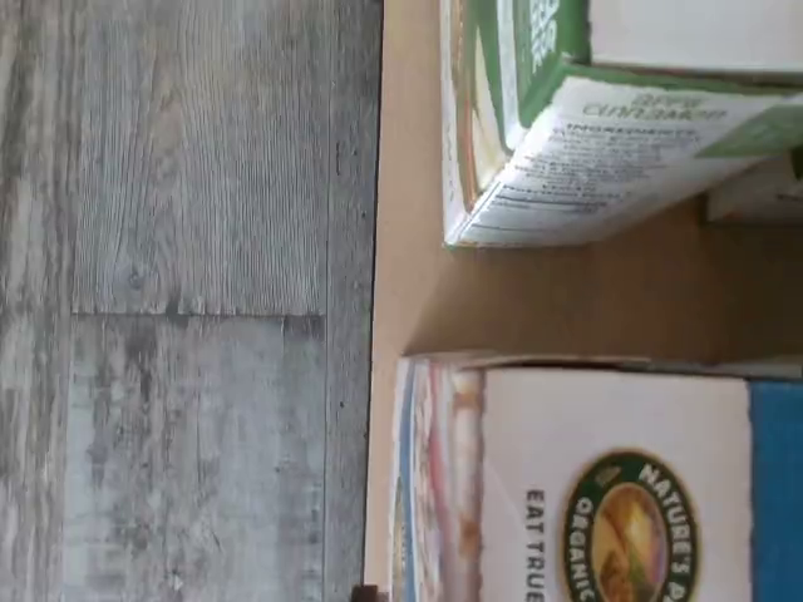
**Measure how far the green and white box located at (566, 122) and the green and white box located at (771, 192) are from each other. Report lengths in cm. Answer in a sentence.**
The vector from the green and white box located at (566, 122) to the green and white box located at (771, 192) has a length of 15.6 centimeters.

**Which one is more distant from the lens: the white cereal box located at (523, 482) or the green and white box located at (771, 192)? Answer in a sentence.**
Between the white cereal box located at (523, 482) and the green and white box located at (771, 192), the one lying at greater depth is the green and white box.

